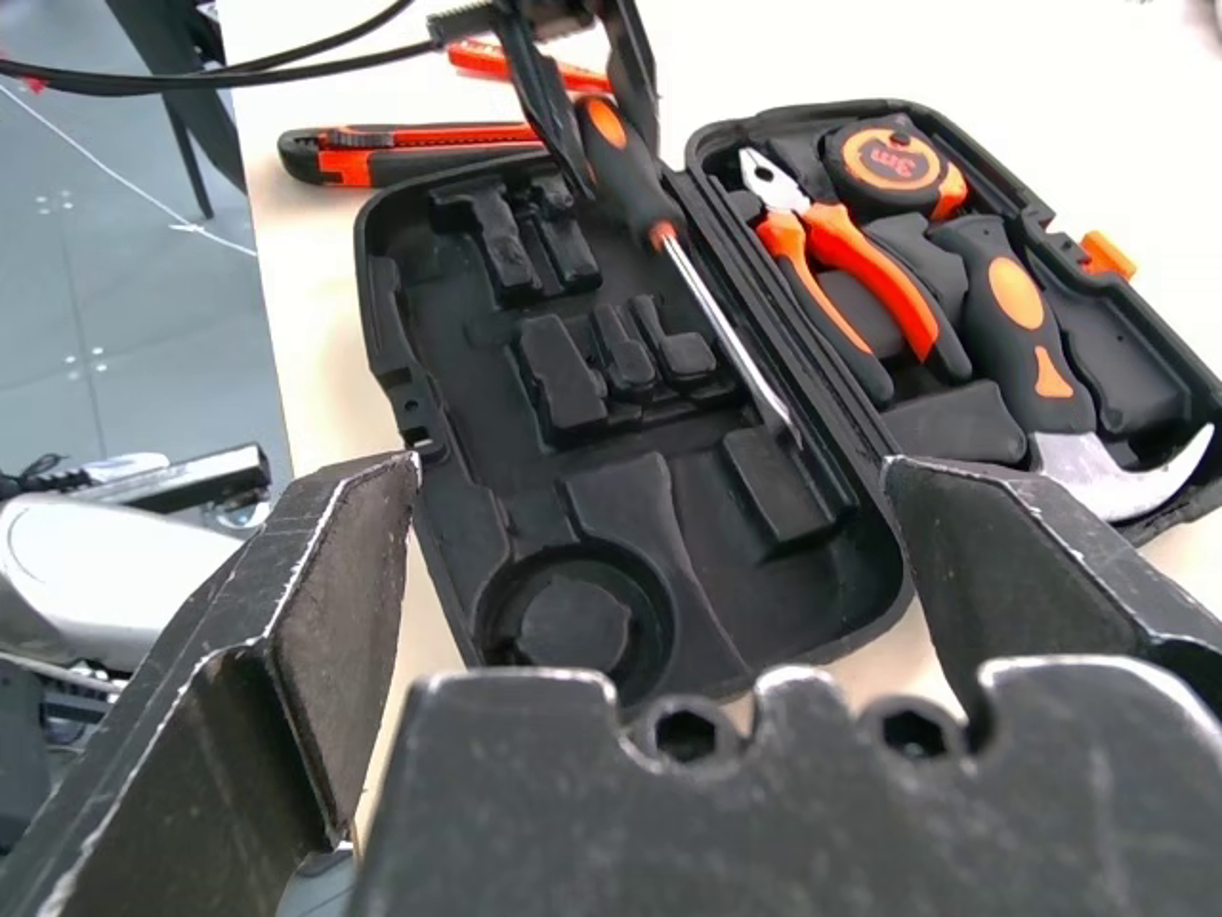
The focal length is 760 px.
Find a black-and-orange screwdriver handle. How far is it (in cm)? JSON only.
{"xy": [1012, 329], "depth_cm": 28.6}
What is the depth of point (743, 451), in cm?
26.6
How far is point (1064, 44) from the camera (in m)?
0.472
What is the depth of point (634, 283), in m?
0.315
